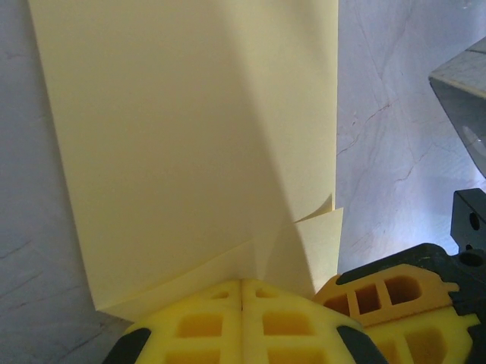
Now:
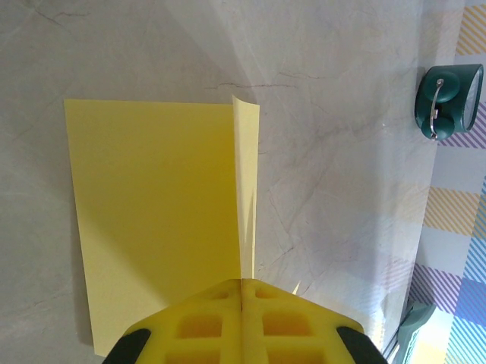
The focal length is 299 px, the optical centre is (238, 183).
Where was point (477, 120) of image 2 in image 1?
out of view
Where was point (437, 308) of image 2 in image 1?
out of view
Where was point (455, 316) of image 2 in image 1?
out of view
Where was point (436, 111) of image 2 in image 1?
out of view
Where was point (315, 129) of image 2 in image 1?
out of view
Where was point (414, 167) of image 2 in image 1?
out of view
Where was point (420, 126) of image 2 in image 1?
out of view
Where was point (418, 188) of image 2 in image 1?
out of view
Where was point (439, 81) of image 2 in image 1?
out of view
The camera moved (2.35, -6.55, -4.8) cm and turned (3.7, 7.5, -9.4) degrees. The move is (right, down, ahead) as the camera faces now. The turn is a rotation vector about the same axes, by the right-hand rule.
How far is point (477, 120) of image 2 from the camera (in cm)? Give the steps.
Same point in image 1: out of view, so can't triangulate
Depth ≈ 56.4 cm
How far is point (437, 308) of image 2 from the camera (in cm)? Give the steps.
Same point in image 1: out of view, so can't triangulate
Depth ≈ 63.0 cm
